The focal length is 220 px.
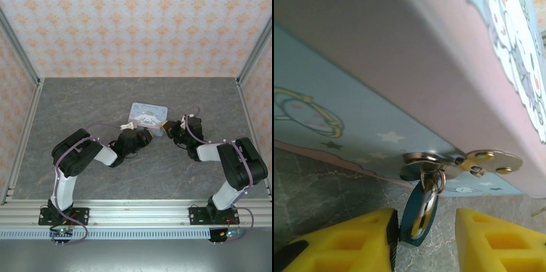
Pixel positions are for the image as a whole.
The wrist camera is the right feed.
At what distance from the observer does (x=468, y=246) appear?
0.215ft

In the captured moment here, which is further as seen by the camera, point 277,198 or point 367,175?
point 367,175

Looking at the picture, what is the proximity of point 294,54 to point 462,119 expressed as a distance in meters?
0.033

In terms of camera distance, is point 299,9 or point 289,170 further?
point 289,170

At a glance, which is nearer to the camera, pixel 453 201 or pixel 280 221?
pixel 280 221

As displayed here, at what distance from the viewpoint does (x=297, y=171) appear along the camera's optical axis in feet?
0.274

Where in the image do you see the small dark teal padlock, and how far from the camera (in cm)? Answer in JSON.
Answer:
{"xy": [418, 214], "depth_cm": 7.5}

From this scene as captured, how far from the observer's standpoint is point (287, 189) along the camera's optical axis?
80 mm

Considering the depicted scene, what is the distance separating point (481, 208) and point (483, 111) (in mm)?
181

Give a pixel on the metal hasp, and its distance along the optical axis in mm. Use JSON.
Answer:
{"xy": [487, 159], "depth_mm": 63}

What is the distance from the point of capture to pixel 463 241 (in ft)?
0.238

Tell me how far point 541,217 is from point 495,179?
42.3 cm

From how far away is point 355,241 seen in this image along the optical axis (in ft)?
0.218

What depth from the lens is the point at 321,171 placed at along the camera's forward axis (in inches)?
3.56

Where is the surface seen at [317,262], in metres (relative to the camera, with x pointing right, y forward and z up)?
(-0.022, 0.055, -0.031)

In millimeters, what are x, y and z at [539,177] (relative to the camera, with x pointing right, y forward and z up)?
(47, 78, -15)

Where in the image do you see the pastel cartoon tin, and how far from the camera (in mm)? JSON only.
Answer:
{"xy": [431, 74], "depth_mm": 37}

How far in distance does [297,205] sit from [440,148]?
0.184ft

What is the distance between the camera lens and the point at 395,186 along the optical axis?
0.120 metres

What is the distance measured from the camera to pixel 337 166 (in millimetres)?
96
